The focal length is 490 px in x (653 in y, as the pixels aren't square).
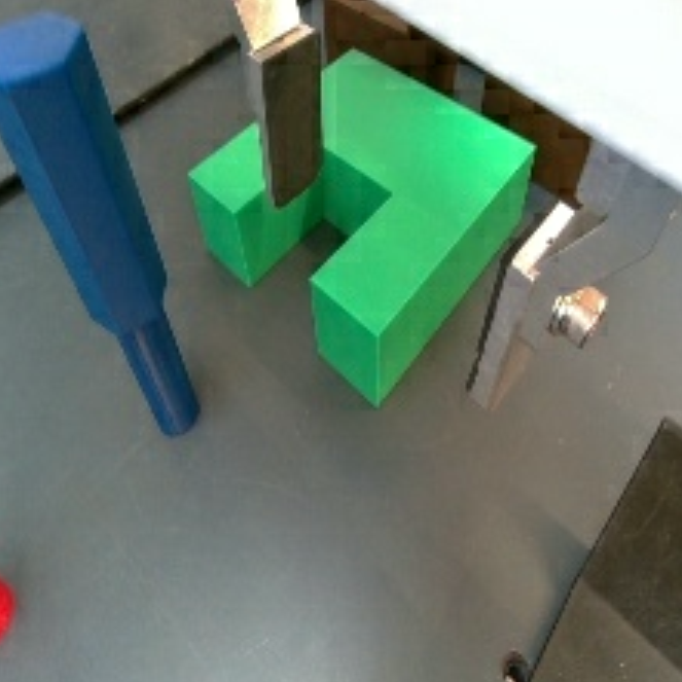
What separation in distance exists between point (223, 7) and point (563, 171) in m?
0.213

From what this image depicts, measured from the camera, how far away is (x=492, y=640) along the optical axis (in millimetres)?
132

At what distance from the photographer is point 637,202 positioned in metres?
0.088

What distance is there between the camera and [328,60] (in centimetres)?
29.3

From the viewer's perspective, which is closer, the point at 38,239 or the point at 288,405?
the point at 288,405

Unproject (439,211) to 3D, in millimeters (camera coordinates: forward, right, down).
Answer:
(178, 36, -36)

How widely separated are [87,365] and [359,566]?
0.121 m

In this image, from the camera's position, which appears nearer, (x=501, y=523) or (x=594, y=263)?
(x=594, y=263)

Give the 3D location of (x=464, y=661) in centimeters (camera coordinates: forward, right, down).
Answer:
(13.0, 3.4, 6.7)

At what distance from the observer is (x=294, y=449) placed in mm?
166

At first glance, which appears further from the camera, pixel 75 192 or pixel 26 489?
pixel 26 489

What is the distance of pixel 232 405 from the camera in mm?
176

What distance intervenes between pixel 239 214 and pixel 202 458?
2.72 inches

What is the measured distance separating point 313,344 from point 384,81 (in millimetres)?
101

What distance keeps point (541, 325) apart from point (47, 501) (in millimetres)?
159

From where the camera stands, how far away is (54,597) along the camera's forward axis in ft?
0.475

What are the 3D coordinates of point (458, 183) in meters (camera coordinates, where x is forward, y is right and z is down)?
(0.185, 0.045, -0.045)

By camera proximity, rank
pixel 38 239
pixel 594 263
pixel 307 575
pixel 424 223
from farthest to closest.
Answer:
pixel 38 239, pixel 424 223, pixel 307 575, pixel 594 263

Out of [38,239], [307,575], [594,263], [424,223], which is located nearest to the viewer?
[594,263]

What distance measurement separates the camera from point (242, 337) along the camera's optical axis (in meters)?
0.191

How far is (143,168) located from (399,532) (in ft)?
0.634

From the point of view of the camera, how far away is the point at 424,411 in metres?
0.170

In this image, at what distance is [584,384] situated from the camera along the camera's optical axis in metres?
0.173
